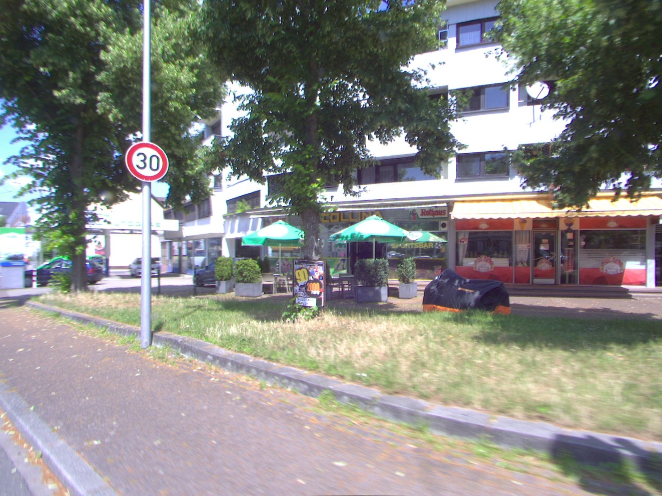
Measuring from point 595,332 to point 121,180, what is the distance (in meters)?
16.5

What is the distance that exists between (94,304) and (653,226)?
1864cm

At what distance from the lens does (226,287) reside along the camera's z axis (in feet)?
53.7

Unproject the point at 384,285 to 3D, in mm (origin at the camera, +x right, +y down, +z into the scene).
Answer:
(1759, 1166, 13055)

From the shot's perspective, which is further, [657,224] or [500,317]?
[657,224]

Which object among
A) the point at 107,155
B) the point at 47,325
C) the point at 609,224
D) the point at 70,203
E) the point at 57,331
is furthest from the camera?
the point at 107,155

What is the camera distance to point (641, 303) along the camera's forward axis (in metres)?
12.3

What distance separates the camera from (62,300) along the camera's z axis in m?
12.1

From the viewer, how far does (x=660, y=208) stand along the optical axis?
12.0m

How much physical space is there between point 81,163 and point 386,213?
37.6 feet

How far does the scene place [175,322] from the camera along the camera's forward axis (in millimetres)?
7338

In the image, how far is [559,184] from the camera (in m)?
5.72

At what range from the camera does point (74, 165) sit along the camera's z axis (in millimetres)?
13324

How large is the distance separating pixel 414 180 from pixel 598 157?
1428 centimetres

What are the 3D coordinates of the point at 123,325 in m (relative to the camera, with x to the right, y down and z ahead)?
(-3.83, 1.40, 7.80)

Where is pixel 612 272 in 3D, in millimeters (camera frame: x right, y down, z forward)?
(10621, 878, 14615)

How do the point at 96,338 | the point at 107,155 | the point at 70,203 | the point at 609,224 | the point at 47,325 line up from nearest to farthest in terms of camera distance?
1. the point at 96,338
2. the point at 47,325
3. the point at 70,203
4. the point at 609,224
5. the point at 107,155

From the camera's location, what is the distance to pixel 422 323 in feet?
24.1

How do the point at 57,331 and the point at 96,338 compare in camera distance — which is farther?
the point at 57,331

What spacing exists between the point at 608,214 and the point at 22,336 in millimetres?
15516

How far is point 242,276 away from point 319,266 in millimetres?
8159

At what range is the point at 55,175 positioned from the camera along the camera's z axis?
513 inches

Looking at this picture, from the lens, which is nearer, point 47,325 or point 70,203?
point 47,325
